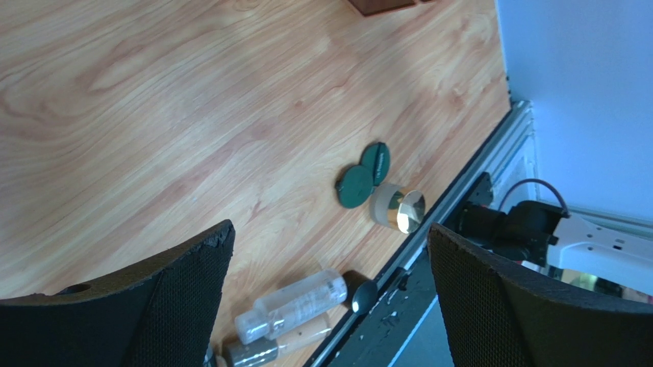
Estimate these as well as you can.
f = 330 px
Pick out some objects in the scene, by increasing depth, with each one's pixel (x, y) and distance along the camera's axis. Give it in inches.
1. clear plastic bottle: [272, 315]; 12.2 in
2. clear bottle with black cap: [262, 351]; 12.4 in
3. green round disc: [355, 186]; 15.2 in
4. gold metallic cup: [400, 208]; 15.3 in
5. green round disc: [376, 157]; 15.8 in

